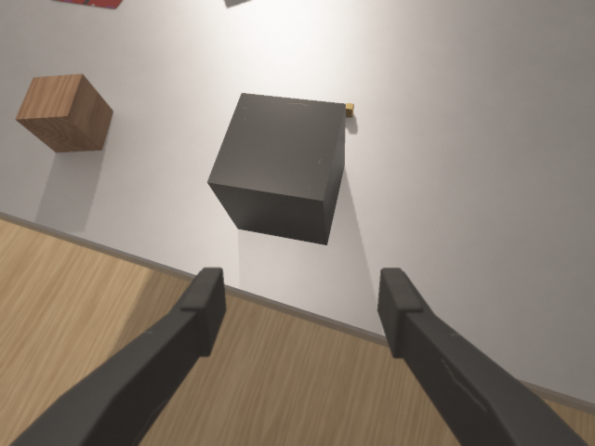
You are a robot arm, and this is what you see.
What's the depth of the cube near x=282, y=166 in this frame?
1. 37.8 centimetres
2. 77.0 centimetres
3. 18.6 centimetres
Answer: 3.
Camera-wise, the spot at pixel x=153, y=244 or the spot at pixel x=346, y=92, which is closer?
1. the spot at pixel x=153, y=244
2. the spot at pixel x=346, y=92
Answer: 1.
With the spot at pixel x=342, y=121 as zero, what's the depth of the block near x=65, y=113?
1. 2.4 centimetres
2. 1.1 centimetres
3. 0.5 centimetres
4. 5.2 centimetres
Answer: 4.
